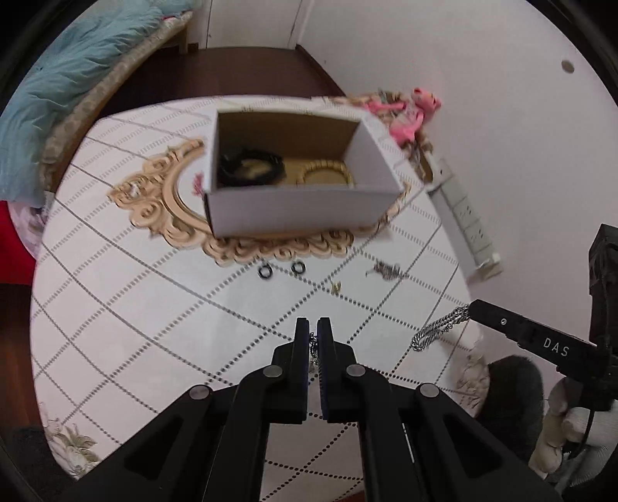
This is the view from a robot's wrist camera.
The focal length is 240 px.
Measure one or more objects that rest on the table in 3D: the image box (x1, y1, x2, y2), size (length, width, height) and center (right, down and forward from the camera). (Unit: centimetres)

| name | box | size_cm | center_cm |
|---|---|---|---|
| white cardboard box | [200, 105, 404, 237] | [36.9, 20.3, 7.1] | [3.4, -13.6, 27.8] |

